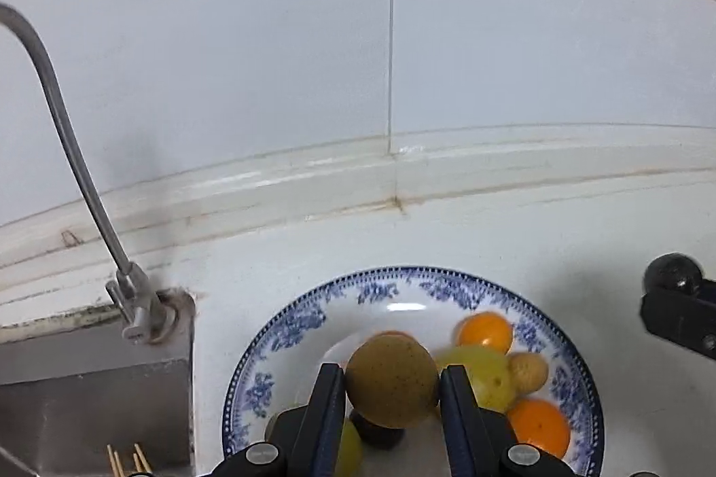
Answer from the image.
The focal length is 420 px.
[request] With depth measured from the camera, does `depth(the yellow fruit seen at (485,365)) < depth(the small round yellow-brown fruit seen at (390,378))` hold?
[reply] no
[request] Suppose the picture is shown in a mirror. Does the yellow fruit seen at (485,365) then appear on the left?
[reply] yes
